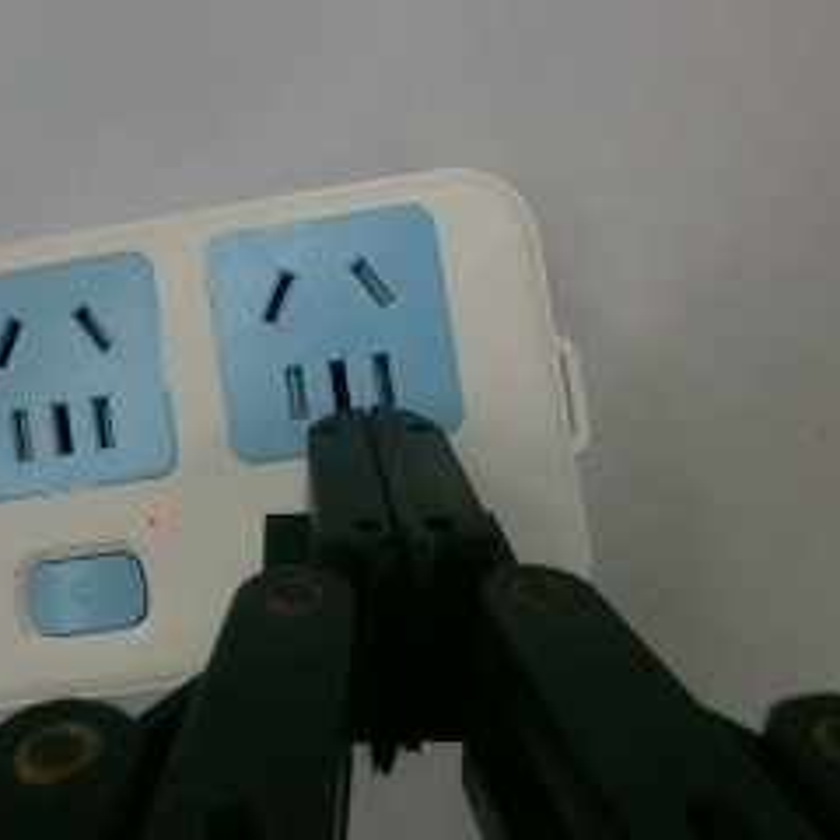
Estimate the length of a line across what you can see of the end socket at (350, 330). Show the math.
Actual size ≈ 3.4 cm
Opposite edges: (219, 352), (447, 315)
Size in the image = sqrt((447 - 219)^2 + (352 - 315)^2) = 231 px
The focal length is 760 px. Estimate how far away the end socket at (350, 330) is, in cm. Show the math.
Depth = focal length * actual size / size in the image = 760 * 3.4 / 231 = 11.2 cm
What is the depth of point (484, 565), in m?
0.076
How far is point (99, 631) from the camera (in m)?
0.114
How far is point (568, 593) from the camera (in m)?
0.072
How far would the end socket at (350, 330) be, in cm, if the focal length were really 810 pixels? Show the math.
Depth = focal length * actual size / size in the image = 810 * 3.4 / 231 = 11.9 cm
